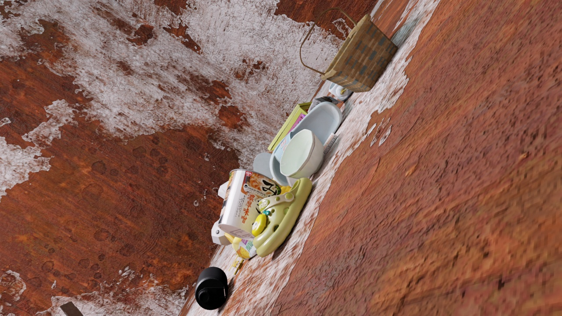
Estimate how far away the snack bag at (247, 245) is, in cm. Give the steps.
Opposite edges: (228, 240), (291, 187)
Real size across the line of sight ≈ 20.9 cm
Size in pixels = sqrt((291 - 228)^2 + (240 - 187)^2) = 82 px
Focal length ≈ 400 px
Distance from the camera = focal length * real size / size in pixels = 400 * 20.9 / 82 = 102.0 cm
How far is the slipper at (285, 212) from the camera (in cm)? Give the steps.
Opposite edges: (301, 178), (262, 257)
Real size across the line of sight ≈ 17.9 cm
Size in pixels = sqrt((301 - 262)^2 + (257 - 178)^2) = 88 px
Distance from the camera = focal length * real size / size in pixels = 400 * 17.9 / 88 = 81.4 cm
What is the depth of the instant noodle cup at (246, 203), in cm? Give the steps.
Opposite edges: (259, 173), (229, 234)
Real size across the line of sight ≈ 14.9 cm
Size in pixels = sqrt((259 - 229)^2 + (234 - 173)^2) = 68 px
Distance from the camera = focal length * real size / size in pixels = 400 * 14.9 / 68 = 87.6 cm
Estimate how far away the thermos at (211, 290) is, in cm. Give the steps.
Opposite edges: (211, 266), (211, 309)
Real size across the line of sight ≈ 11.7 cm
Size in pixels = 309 - 266 = 43 px
Distance from the camera = focal length * real size / size in pixels = 400 * 11.7 / 43 = 108.8 cm
